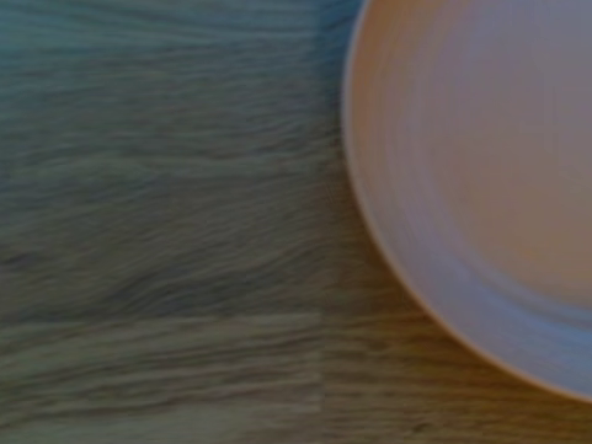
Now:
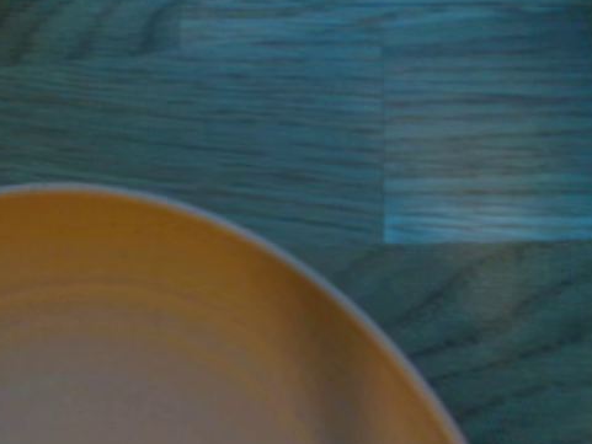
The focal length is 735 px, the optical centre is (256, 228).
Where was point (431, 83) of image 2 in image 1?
out of view
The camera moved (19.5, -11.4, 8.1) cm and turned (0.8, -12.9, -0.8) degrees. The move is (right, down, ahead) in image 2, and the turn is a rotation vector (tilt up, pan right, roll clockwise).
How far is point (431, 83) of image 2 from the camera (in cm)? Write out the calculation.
Match in image 1: out of view, so can't triangulate
Depth ≈ 15.7 cm
